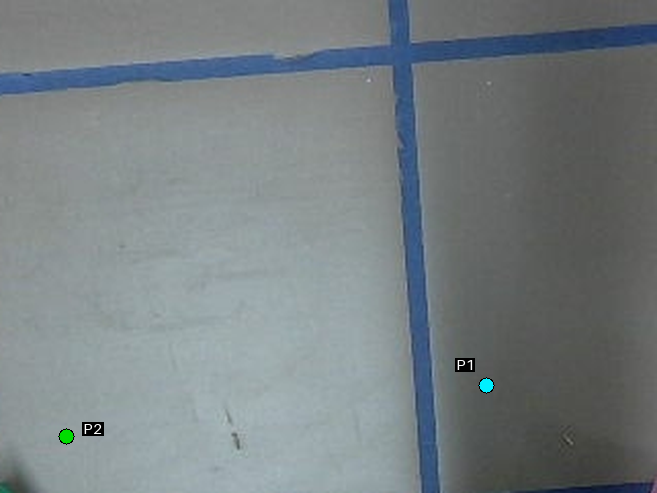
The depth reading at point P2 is 51.6 cm.
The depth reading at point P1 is 49.4 cm.
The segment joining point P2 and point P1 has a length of 22.4 cm.
